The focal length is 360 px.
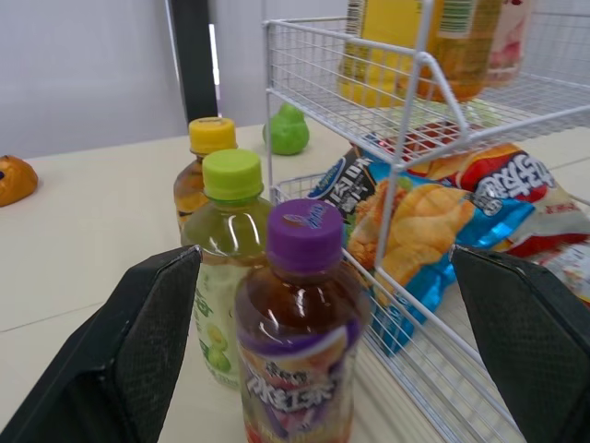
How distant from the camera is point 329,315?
0.143m

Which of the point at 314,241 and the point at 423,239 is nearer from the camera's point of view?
the point at 314,241

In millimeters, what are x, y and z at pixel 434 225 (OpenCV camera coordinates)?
(97, 3, 254)

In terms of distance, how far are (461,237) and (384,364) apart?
0.106 meters

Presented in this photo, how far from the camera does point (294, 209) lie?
145mm

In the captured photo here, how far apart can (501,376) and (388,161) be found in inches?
5.36

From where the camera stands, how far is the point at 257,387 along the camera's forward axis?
16.0cm

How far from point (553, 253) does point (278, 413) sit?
0.926 feet

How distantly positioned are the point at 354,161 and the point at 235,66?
594 millimetres

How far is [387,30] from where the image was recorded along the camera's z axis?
24.5 cm

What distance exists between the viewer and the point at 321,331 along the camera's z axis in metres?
0.140

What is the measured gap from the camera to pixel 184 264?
0.088 m

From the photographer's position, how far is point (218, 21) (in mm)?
741

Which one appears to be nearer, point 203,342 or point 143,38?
point 203,342

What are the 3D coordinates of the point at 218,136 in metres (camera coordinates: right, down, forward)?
(-0.049, -0.054, 0.229)

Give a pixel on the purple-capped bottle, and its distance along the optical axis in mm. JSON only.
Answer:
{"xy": [300, 323], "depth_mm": 140}

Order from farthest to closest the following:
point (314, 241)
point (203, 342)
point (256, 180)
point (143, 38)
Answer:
1. point (143, 38)
2. point (203, 342)
3. point (256, 180)
4. point (314, 241)

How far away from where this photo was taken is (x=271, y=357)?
144mm
